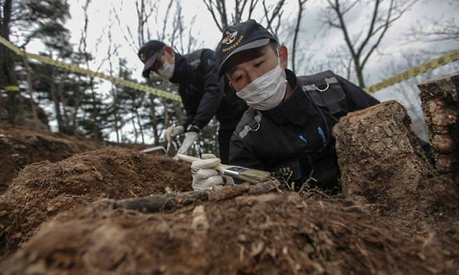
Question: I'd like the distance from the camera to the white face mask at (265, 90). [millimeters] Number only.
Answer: 874

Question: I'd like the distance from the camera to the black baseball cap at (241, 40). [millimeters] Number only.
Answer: 880

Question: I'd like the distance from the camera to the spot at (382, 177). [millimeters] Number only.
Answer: 608

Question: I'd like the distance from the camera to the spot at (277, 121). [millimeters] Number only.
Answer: 910

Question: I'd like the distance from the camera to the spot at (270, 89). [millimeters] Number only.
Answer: 876

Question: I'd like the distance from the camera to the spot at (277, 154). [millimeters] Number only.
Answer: 913

